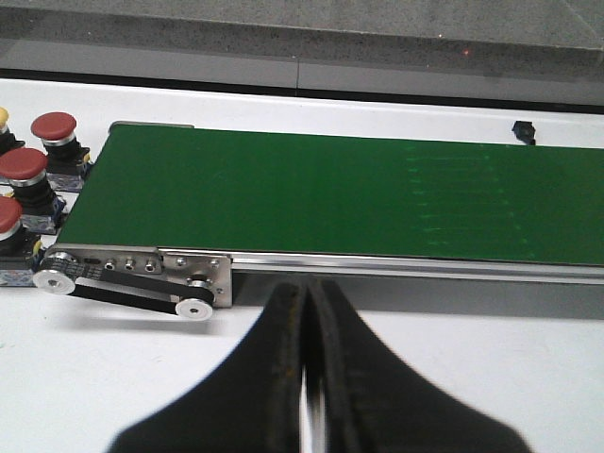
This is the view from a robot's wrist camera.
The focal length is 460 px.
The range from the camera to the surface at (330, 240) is 14in.
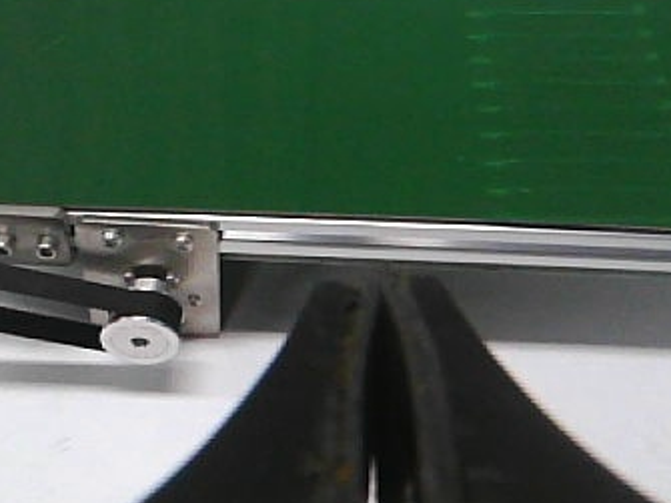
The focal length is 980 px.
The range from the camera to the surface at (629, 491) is 3in.
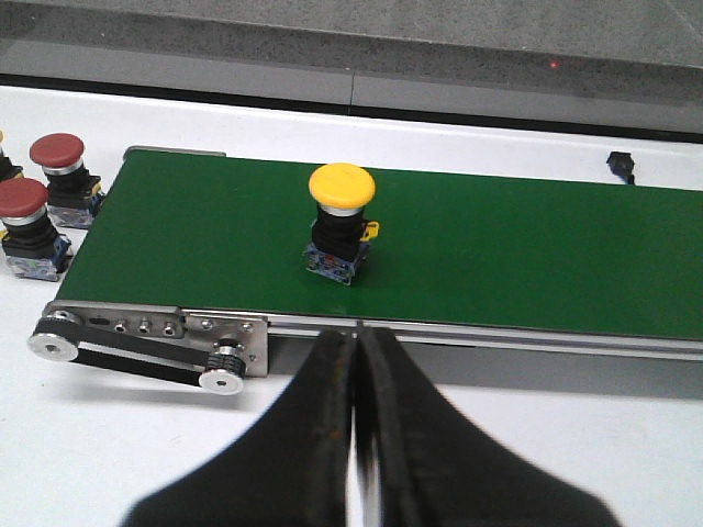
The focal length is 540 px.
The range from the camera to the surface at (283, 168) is 17in.
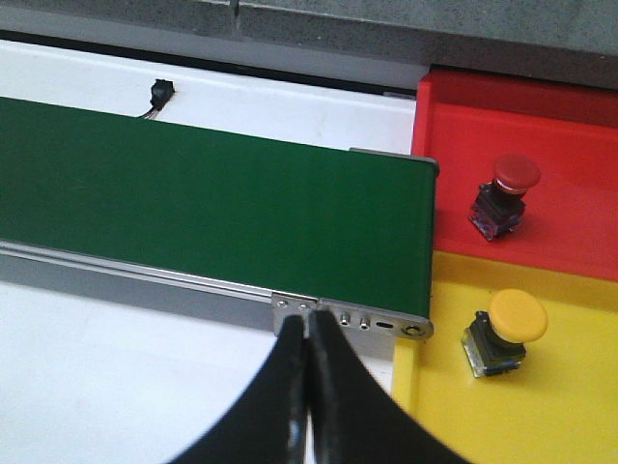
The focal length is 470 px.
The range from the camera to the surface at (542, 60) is 19in.
